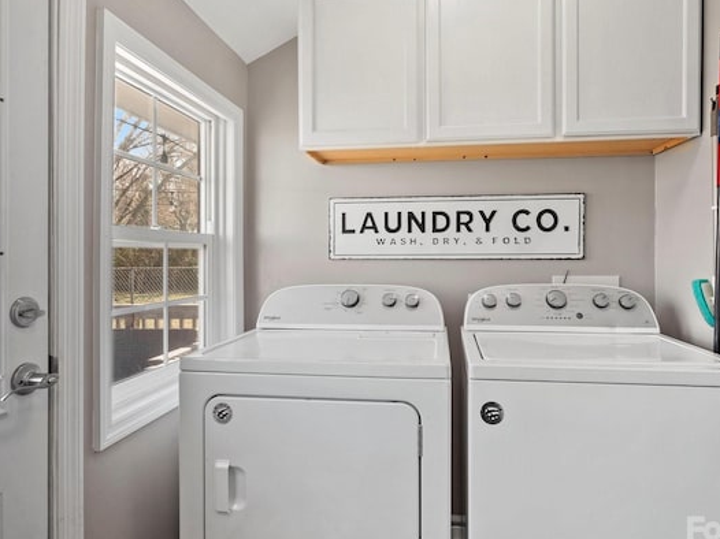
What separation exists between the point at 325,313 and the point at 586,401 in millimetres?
1142

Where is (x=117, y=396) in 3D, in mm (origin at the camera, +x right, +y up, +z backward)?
(-817, -429, -1576)

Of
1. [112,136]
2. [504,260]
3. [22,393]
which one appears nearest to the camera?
[22,393]

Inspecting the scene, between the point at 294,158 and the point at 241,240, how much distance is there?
0.49 m

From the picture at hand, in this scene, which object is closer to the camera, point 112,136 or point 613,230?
point 112,136

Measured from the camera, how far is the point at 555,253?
78.9 inches

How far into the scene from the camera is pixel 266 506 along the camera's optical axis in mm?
1267

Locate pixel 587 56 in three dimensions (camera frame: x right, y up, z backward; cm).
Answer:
(84, 78, -159)

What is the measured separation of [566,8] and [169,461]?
7.37 feet

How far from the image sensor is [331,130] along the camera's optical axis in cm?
180

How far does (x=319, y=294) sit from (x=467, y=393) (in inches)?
37.4

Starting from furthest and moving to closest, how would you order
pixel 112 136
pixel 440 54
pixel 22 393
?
pixel 440 54
pixel 112 136
pixel 22 393

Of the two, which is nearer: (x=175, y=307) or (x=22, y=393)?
(x=22, y=393)

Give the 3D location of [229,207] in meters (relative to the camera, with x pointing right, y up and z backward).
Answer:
(-0.62, 0.30, -2.21)

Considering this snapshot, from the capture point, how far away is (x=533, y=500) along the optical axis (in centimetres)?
111

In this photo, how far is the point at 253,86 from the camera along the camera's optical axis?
91.0 inches

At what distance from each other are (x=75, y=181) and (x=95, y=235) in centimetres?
17

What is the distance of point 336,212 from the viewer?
222 cm

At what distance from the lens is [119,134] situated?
1606mm

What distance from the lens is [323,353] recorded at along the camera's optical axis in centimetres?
140

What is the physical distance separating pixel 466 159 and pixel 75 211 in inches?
60.6

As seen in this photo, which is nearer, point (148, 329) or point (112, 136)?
point (112, 136)

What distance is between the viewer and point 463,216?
2.08m
